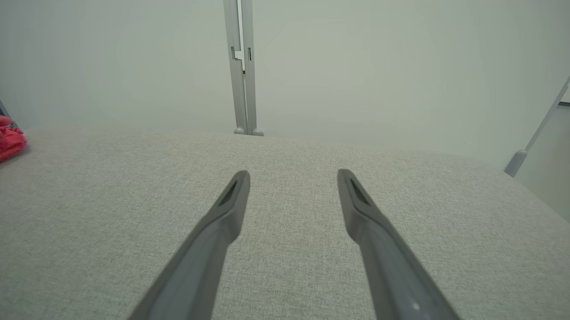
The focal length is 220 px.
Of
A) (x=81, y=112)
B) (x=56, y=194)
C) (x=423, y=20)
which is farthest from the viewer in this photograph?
(x=81, y=112)

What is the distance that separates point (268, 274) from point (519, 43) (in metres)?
0.876

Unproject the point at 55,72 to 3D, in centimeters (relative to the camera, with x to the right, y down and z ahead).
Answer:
(-81.4, -31.2, 73.8)

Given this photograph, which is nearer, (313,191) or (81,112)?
(313,191)

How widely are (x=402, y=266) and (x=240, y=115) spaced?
0.752m

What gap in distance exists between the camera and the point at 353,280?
0.193 metres

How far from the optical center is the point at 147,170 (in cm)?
31.7

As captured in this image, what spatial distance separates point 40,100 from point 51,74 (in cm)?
14.7

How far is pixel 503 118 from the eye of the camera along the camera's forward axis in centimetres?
68.0

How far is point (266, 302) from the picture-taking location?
0.177 meters

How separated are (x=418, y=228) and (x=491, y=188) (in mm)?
188

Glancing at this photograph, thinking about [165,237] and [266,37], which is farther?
[266,37]

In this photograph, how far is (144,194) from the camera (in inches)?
10.75

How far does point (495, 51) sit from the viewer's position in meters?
0.588

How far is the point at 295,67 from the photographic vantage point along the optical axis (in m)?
0.665

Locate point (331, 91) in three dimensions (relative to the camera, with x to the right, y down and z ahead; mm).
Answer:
(148, -215, 688)

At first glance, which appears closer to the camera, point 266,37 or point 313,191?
point 313,191

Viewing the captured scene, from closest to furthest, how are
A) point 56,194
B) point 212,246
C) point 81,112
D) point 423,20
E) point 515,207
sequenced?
1. point 212,246
2. point 56,194
3. point 515,207
4. point 423,20
5. point 81,112

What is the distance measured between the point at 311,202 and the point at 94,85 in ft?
3.000

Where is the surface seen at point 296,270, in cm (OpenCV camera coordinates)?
(1.1, 10.1, 19.8)

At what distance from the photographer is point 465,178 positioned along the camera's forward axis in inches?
13.76

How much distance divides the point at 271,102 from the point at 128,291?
635 millimetres

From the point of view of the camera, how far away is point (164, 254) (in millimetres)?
207
